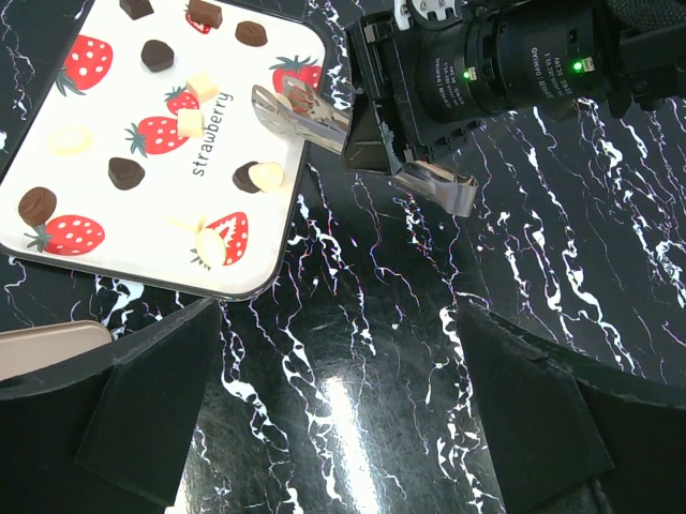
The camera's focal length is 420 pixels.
Distance the end effector must still advance to draw even with the chocolate seen at (39, 202) in centimeters? Use a full sentence.
Moving straight along its axis, the tool tip reaches the level of the chocolate seen at (39, 202) after 19.9 centimeters.
how far left-right is the chocolate seen at (39, 202) relative to the hand
[centimeters] Use a full sentence.
In the left-right direction, the chocolate seen at (39, 202) is displaced from the claw by 27.7 centimeters to the left.
